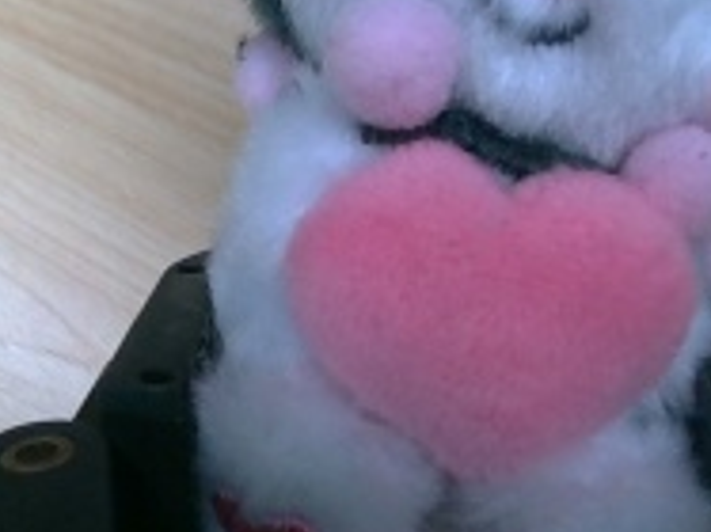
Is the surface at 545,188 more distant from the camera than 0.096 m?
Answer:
No
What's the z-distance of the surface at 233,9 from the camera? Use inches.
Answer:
Close to 6.4 in.
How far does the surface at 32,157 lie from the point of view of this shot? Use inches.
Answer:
It's about 6.4 in away.
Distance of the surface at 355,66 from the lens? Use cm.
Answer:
Looks like 6.5 cm.
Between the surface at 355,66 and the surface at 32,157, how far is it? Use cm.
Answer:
It's about 11.7 cm.
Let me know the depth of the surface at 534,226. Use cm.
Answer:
I'd estimate 6.7 cm.
